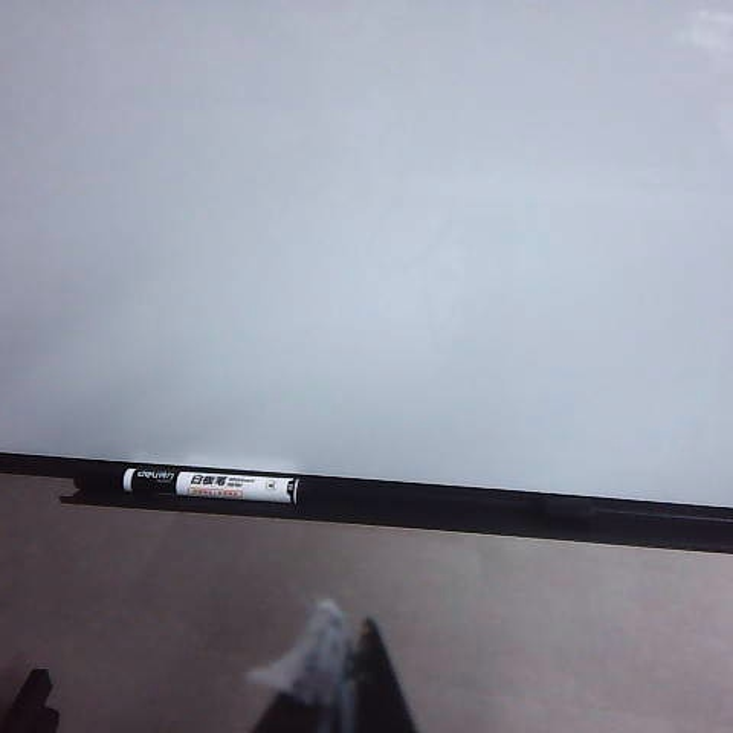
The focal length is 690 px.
Query: Determine whether the gripper is lined up with the whiteboard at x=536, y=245 to a tolerance of 2 in.
A: No
B: Yes
Result: A
Query: How far ahead of the fingertips, along the approach axis, is the marker?
A: 11 in
B: 17 in
C: 7 in
Result: A
Query: Relative to where the hand is now, is the marker left or right?
A: left
B: right
Result: A
Query: How far forward, along the gripper's axis, is the whiteboard from the tips of the jaws?
A: 17 in
B: 5 in
C: 12 in
D: 8 in
Result: C
